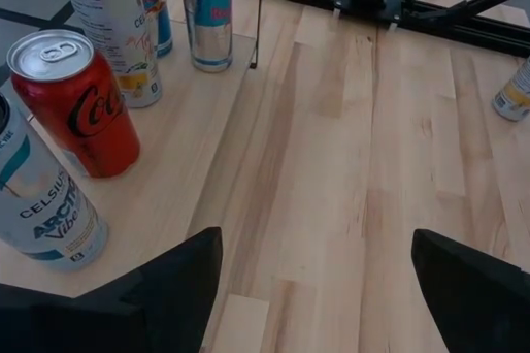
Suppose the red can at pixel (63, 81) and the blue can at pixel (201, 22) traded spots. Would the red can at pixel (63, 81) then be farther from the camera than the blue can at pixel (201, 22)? yes
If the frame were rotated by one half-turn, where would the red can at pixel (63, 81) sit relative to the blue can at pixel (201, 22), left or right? right
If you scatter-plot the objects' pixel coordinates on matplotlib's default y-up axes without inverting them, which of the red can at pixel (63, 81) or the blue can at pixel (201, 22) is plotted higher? the red can
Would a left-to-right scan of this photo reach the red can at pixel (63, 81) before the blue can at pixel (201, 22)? yes
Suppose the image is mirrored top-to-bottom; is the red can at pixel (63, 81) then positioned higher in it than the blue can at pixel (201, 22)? yes
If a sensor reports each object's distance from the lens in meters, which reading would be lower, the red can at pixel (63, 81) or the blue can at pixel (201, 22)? the red can
